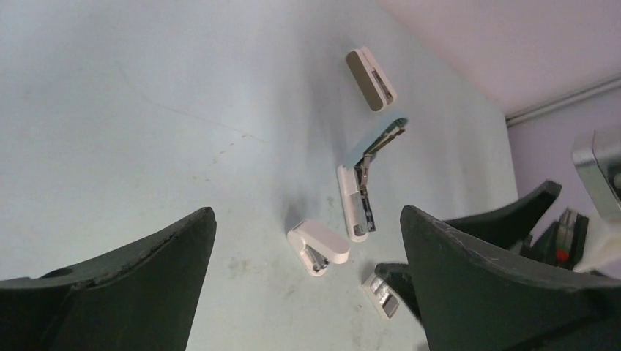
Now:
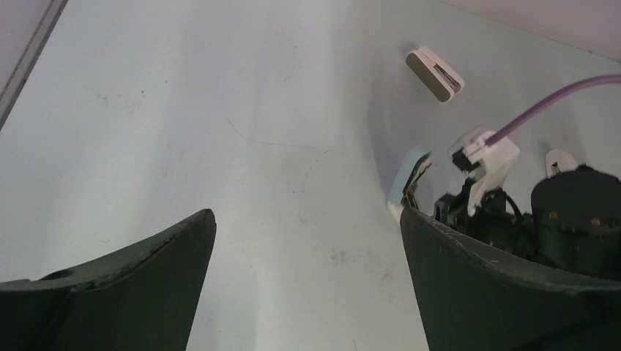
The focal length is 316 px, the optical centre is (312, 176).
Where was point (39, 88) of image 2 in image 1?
out of view
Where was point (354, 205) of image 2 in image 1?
[267, 205]
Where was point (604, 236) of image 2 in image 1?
moved
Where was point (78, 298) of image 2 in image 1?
on the gripper
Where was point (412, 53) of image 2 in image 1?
[354, 51]
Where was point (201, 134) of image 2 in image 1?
[67, 73]
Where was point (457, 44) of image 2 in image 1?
[393, 58]
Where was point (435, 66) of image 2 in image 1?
[373, 71]
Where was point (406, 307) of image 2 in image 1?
[308, 330]
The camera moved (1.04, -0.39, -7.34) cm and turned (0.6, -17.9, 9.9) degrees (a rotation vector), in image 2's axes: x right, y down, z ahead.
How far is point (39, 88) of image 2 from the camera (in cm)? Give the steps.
Same point in image 1: out of view, so can't triangulate
Depth by eye ≈ 35.8 cm
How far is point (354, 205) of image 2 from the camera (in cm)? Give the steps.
Same point in image 1: (267, 205)
Lens distortion: small
Without the rotation = (267, 205) rotated by (-0.6, 17.9, -9.9) degrees = (372, 207)
Disparity in x = 372 − 354 = 18 px
Pixels from centre = 372 − 312 = 60 px
Depth = (focal length × move right − pixels from centre × move ahead) / disparity = (316 × 1.04 − 60 × (-7.34)) / 18 = (328.64 − (-440.4)) / 18 = 769.04 / 18 = 42.7 cm
